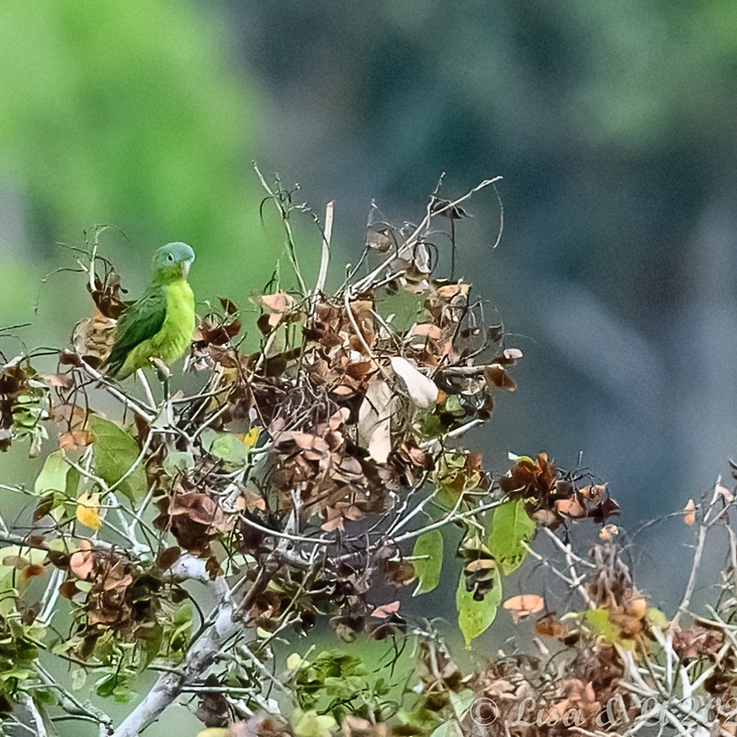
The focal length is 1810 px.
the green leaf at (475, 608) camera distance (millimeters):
1231
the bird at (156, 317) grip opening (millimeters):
55
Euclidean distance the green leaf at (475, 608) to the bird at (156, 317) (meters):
0.366
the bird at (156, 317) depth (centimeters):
143.1
